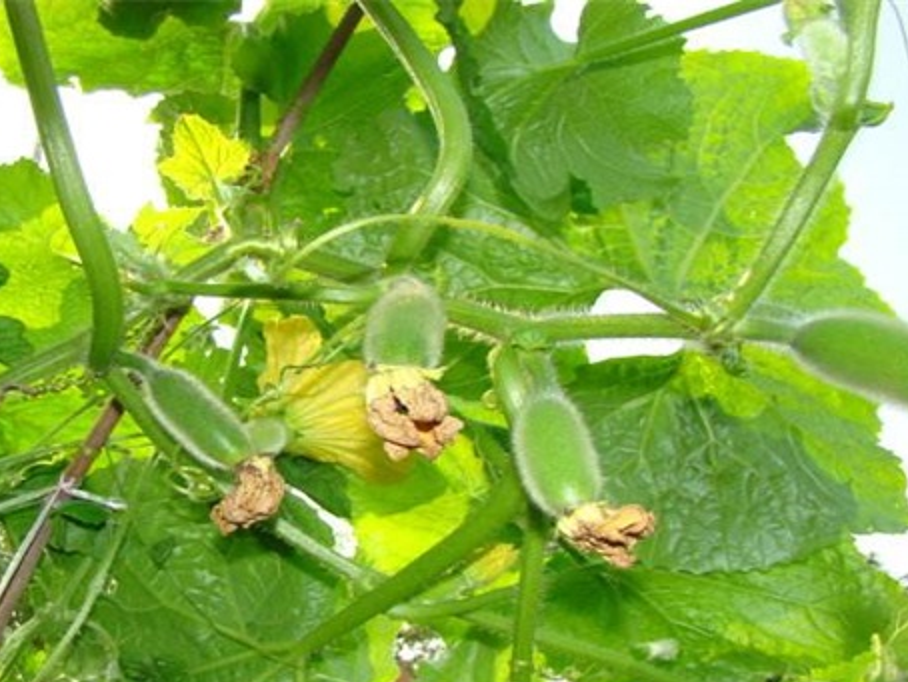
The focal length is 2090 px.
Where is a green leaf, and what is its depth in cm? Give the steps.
Location: (713, 625)
Opposite edges: (541, 637), (897, 613)
Size in the image = √((897 − 541)² + (637 − 613)²) = 357 px
True size ≈ 16.4 cm
Depth = focal length × true size ÷ size in the image = 2090 × 16.4 ÷ 357 = 96.0 cm
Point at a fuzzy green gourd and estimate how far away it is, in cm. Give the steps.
Location: (195, 417)
Opposite edges: (129, 359), (243, 461)
Size in the image = √((243 − 129)² + (461 − 359)²) = 153 px
True size ≈ 5.5 cm
Depth = focal length × true size ÷ size in the image = 2090 × 5.5 ÷ 153 = 75.1 cm
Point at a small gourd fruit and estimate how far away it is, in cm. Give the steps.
Location: (407, 371)
Opposite edges: (403, 277), (413, 451)
Size in the image = √((413 − 403)² + (451 − 277)²) = 174 px
True size ≈ 6.0 cm
Depth = focal length × true size ÷ size in the image = 2090 × 6.0 ÷ 174 = 72.1 cm
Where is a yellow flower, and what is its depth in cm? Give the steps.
Location: (321, 401)
Opposite edges: (269, 323), (373, 479)
Size in the image = √((373 − 269)² + (479 − 323)²) = 187 px
True size ≈ 7.3 cm
Depth = focal length × true size ÷ size in the image = 2090 × 7.3 ÷ 187 = 81.6 cm
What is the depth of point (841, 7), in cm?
72.1
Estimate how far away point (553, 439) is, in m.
0.698
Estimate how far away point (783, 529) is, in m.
0.908
